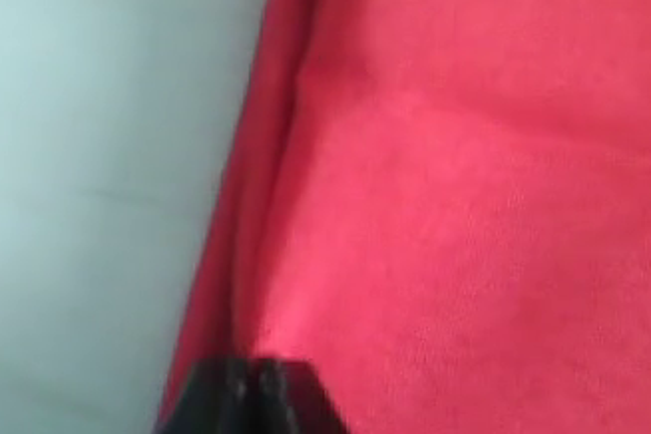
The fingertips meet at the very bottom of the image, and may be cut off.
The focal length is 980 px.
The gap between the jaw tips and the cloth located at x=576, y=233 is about 53 millimeters.
